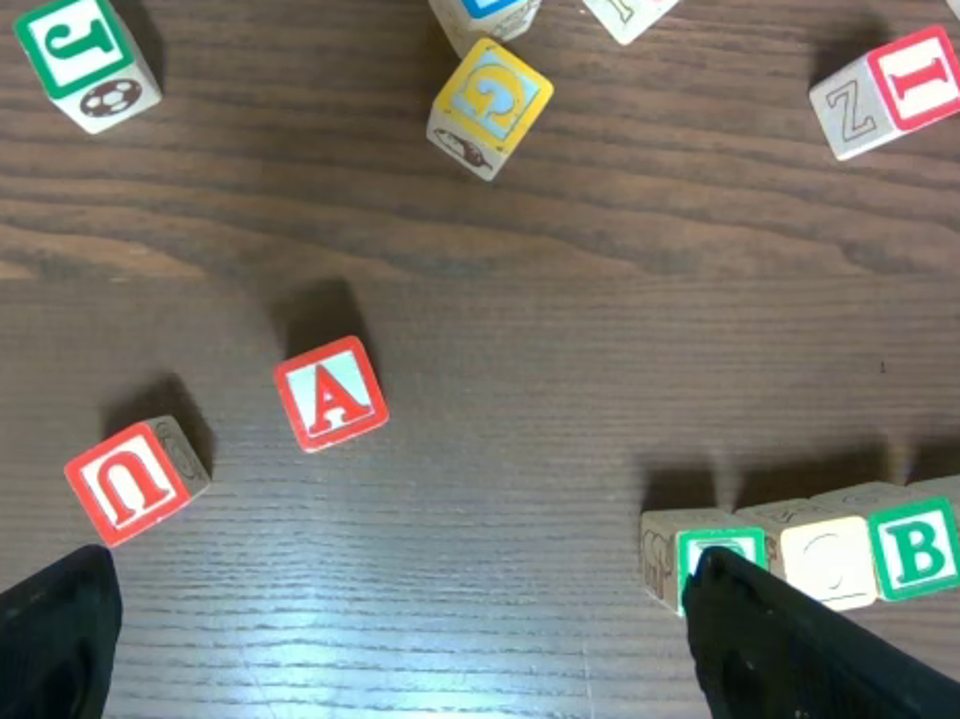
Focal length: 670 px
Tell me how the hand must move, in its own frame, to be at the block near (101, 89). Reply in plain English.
In the end effector's own frame, reaching the block near (101, 89) takes a move of 3.8 inches to the left, 2.1 inches up and 6.5 inches forward.

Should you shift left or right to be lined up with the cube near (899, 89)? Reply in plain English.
The lateral correction needed for the cube near (899, 89) is to the right.

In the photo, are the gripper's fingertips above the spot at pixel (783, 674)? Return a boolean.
True.

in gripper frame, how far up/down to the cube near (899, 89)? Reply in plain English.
The TCP, moving up or down in the end effector's frame to center on the cube near (899, 89), needs to go 2.1 inches up.

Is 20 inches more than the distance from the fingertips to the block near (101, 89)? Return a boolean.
True

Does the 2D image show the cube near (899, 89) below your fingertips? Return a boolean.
False.

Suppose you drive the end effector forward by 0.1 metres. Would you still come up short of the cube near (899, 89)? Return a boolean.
True

